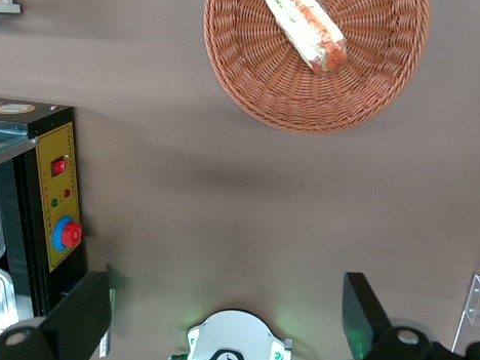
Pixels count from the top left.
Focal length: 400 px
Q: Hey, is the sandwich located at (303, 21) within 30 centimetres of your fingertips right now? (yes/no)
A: No
